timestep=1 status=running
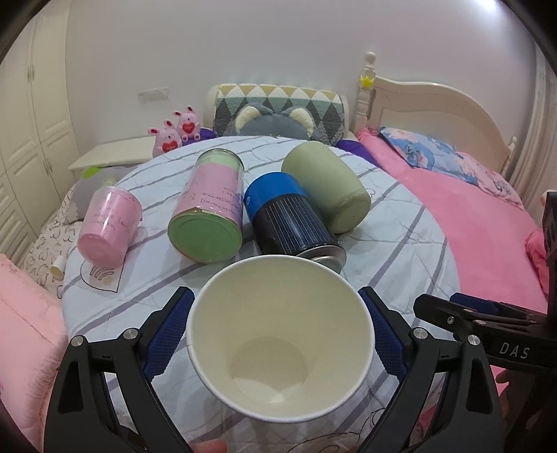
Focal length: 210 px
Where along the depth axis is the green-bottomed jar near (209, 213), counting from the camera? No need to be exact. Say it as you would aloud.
Sixteen centimetres.
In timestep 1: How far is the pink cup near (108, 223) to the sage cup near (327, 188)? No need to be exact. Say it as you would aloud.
Twenty-two centimetres.
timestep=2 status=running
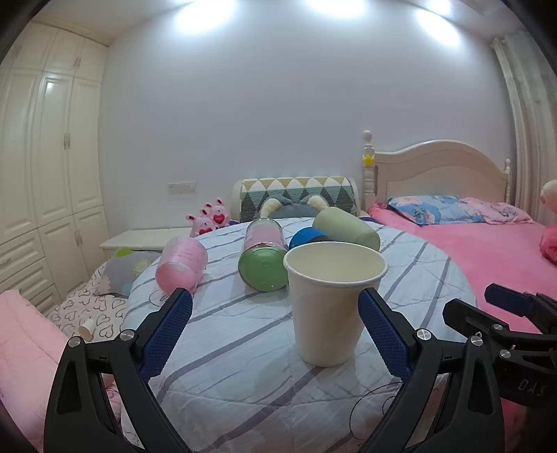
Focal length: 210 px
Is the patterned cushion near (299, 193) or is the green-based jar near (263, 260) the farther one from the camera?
The patterned cushion.
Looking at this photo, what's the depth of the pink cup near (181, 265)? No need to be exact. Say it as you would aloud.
Twenty-four centimetres.
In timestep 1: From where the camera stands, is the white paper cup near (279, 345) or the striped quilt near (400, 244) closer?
The white paper cup.
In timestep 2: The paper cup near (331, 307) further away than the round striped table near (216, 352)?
No.
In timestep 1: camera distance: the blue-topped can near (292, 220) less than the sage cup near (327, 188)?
Yes.
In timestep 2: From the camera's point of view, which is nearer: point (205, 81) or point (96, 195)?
Point (205, 81).
